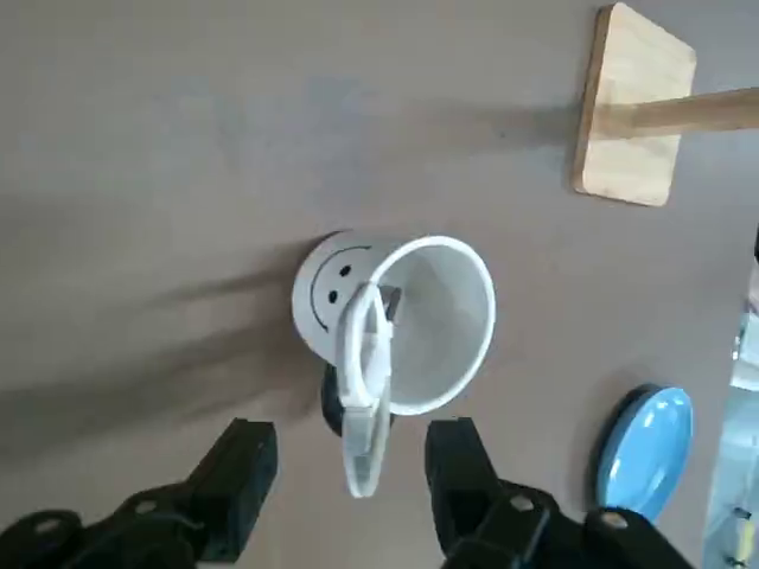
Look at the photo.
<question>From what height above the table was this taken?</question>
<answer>0.264 meters</answer>
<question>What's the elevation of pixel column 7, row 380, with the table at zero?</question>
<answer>0.000 meters</answer>
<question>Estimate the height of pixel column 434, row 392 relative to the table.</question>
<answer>0.079 meters</answer>
